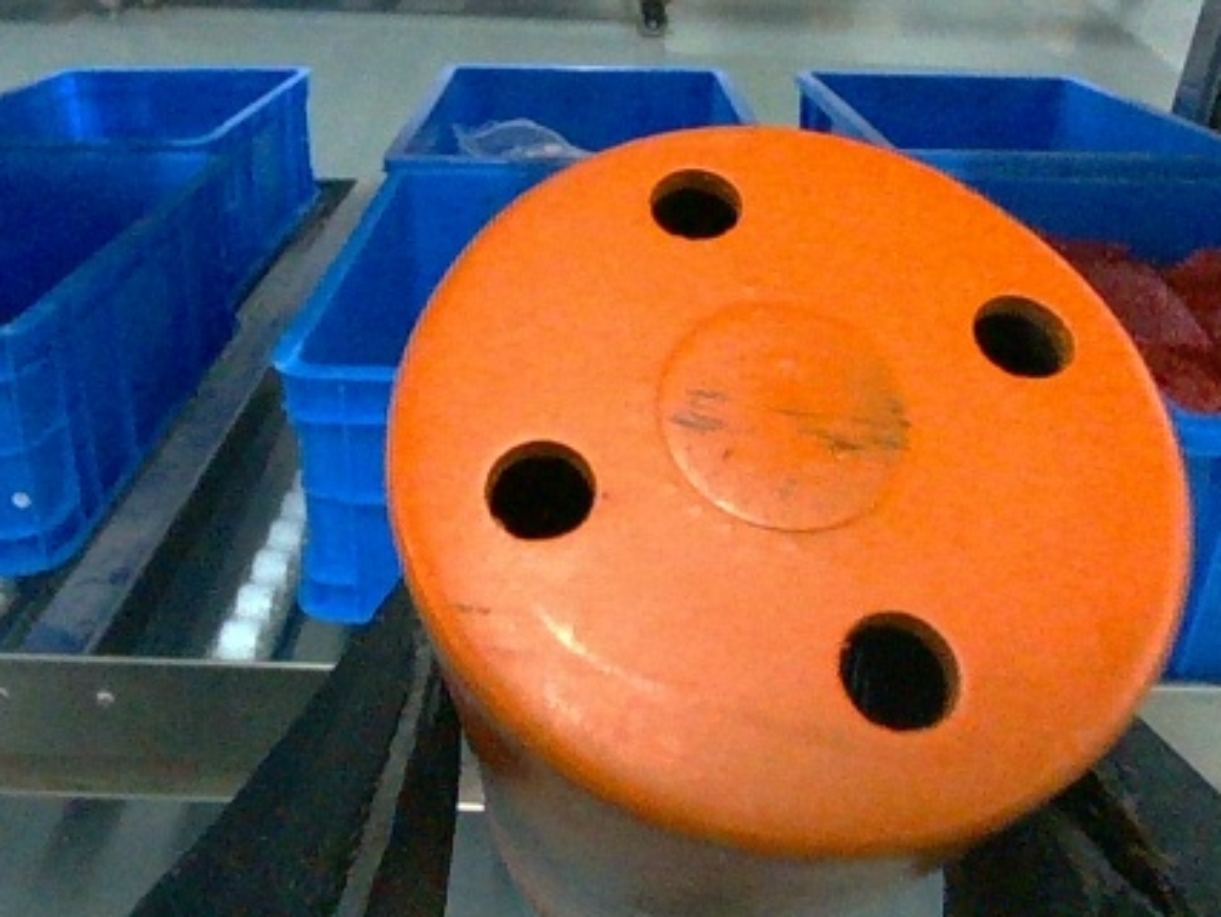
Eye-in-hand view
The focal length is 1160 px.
The width across the orange cap at (789, 497) works out to 45 mm.
